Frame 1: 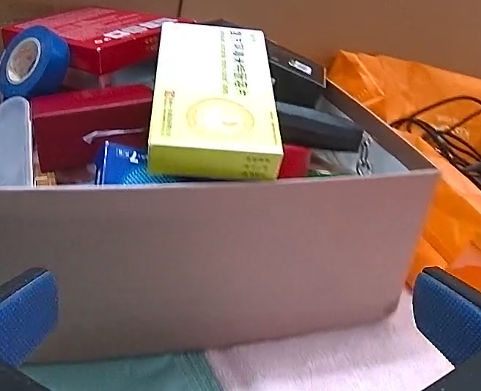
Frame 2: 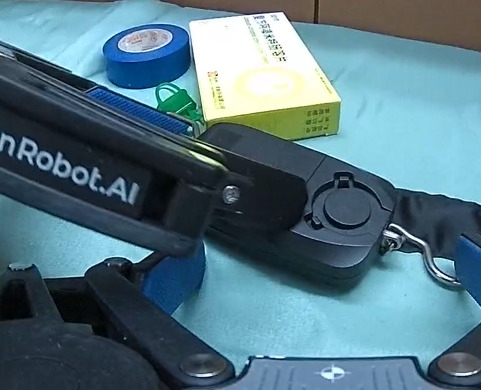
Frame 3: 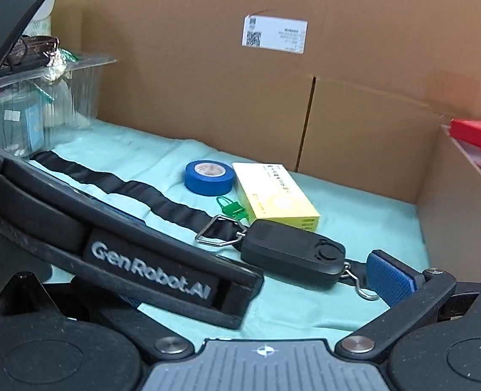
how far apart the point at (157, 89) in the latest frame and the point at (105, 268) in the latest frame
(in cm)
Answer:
41.9 centimeters
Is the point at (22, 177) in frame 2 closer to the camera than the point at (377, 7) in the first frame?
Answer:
yes
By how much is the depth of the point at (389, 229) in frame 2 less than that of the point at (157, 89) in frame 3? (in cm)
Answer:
29.7 centimeters
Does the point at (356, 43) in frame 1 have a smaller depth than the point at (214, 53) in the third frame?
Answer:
no
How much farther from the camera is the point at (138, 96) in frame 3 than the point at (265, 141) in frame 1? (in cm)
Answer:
19.0 centimeters
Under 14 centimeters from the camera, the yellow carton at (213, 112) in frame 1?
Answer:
no
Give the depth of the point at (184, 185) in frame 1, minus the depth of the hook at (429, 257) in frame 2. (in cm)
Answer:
11.3 centimeters
